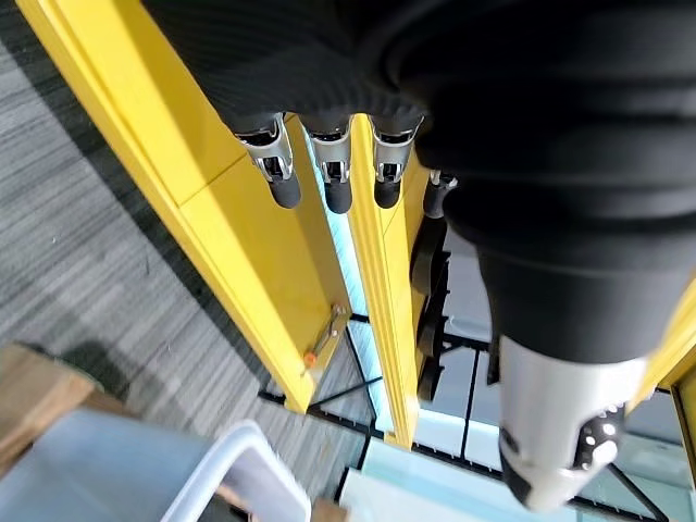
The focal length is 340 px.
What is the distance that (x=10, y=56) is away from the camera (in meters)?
0.520

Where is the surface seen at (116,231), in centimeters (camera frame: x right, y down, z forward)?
(-49.2, -10.2, 70.5)

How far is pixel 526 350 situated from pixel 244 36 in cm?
8.3

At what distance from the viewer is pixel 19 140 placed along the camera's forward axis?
54.6 centimetres

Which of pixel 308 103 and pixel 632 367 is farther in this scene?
pixel 308 103

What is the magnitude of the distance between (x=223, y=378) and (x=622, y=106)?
45.18 inches

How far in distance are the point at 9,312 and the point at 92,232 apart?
0.627ft

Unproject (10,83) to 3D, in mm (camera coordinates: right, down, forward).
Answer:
(-545, -312, 526)

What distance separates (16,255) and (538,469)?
2.564 ft

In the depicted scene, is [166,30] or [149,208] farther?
[149,208]

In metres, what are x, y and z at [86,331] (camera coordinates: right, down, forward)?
(-0.536, 0.101, 0.680)

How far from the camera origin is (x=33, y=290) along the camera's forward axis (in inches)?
23.29

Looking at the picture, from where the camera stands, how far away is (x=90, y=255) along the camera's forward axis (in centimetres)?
66.8

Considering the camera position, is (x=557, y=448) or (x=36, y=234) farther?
(x=36, y=234)

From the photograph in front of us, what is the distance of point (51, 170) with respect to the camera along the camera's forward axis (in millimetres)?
591

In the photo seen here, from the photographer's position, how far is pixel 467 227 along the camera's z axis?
0.062 meters

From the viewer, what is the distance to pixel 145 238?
0.760m

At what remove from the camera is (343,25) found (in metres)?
0.060

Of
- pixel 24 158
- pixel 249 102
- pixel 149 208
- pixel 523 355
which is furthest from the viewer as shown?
pixel 149 208

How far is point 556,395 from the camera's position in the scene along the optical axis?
6.4 cm

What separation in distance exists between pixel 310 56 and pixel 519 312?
0.066 m

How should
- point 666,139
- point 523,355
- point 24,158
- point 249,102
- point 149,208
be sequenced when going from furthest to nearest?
point 149,208 → point 24,158 → point 249,102 → point 523,355 → point 666,139

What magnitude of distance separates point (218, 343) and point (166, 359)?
164 millimetres
